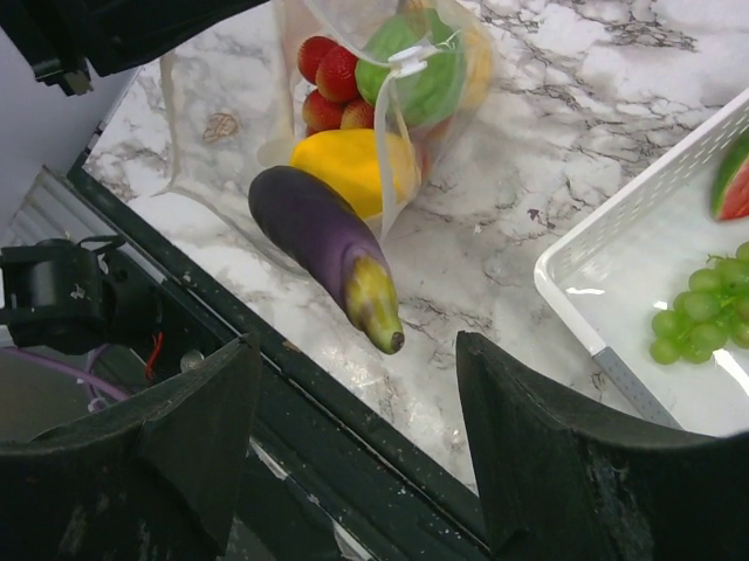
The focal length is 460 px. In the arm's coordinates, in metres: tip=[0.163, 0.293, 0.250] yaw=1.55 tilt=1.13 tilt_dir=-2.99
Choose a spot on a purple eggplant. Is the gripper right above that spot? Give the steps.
Purple eggplant: at (317, 233)
Going straight down, the gripper lands at: (386, 350)
Gap right in the image ≈ -0.042 m
Gap up in the image ≈ 0.060 m
Image right, in the arm's axes = (cos(yaw), sin(yaw)) = (cos(1.55), sin(1.55)) = (0.021, 1.000)
Image up, in the arm's axes = (-sin(yaw), cos(yaw)) = (-1.000, 0.021)
Move = gap right · image right + gap up · image up = -0.042 · (0.021, 1.000) + 0.060 · (-1.000, 0.021) = (-0.061, -0.041) m
New position = tip + move = (0.163, 0.293) + (-0.061, -0.041) = (0.102, 0.252) m
Distance to move = √((-0.061)² + (-0.041)²) = 0.073 m
Lined up (within 0.02 m)? 0.073 ≥ 0.02, so no
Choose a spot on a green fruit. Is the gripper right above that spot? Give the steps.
Green fruit: at (433, 96)
Going straight down, the gripper lands at: (386, 350)
Gap right in the image ≈ 0.005 m
Gap up in the image ≈ 0.161 m
Image right, in the arm's axes = (cos(yaw), sin(yaw)) = (cos(1.55), sin(1.55)) = (0.021, 1.000)
Image up, in the arm's axes = (-sin(yaw), cos(yaw)) = (-1.000, 0.021)
Move = gap right · image right + gap up · image up = 0.005 · (0.021, 1.000) + 0.161 · (-1.000, 0.021) = (-0.161, 0.008) m
New position = tip + move = (0.163, 0.293) + (-0.161, 0.008) = (0.002, 0.301) m
Distance to move = √((-0.161)² + 0.008²) = 0.161 m
Lined up (within 0.02 m)? 0.161 ≥ 0.02, so no
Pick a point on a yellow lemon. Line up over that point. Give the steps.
Yellow lemon: at (346, 163)
Going straight down, the gripper lands at: (386, 350)
Gap right in the image ≈ -0.061 m
Gap up in the image ≈ 0.136 m
Image right, in the arm's axes = (cos(yaw), sin(yaw)) = (cos(1.55), sin(1.55)) = (0.021, 1.000)
Image up, in the arm's axes = (-sin(yaw), cos(yaw)) = (-1.000, 0.021)
Move = gap right · image right + gap up · image up = -0.061 · (0.021, 1.000) + 0.136 · (-1.000, 0.021) = (-0.137, -0.058) m
New position = tip + move = (0.163, 0.293) + (-0.137, -0.058) = (0.026, 0.235) m
Distance to move = √((-0.137)² + (-0.058)²) = 0.149 m
Lined up to begin with (within 0.02 m)? 0.149 ≥ 0.02, so no
